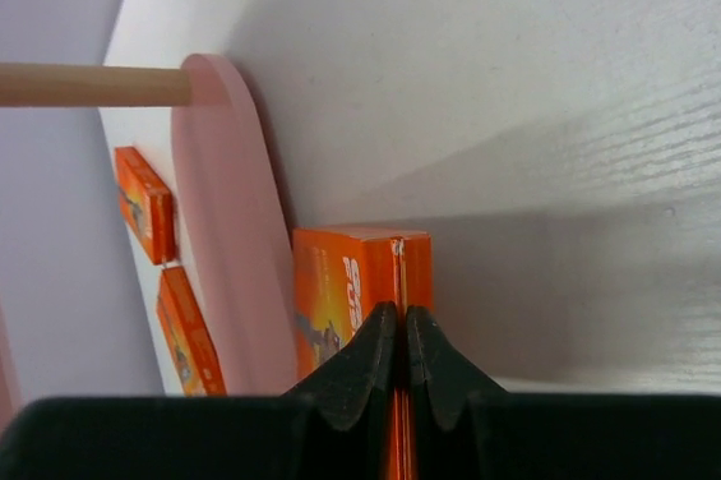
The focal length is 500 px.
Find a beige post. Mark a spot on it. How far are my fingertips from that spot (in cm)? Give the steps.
Where the fingertips would meet: at (393, 307), depth ≈ 14.9 cm
Beige post: at (24, 84), depth ≈ 33.0 cm
Ahead = object depth − fingertip depth = 33.0 − 14.9 = 18.1 cm
Right of the fingertips ≈ -24.9 cm
Down from the fingertips ≈ -12.4 cm
Distance = √(ahead² + right² + down²) = √(18.1² + (-24.9)² + (-12.4)²) = 33.2 cm
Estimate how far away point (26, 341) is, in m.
0.78
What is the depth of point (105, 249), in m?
0.87
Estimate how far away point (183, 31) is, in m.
0.47
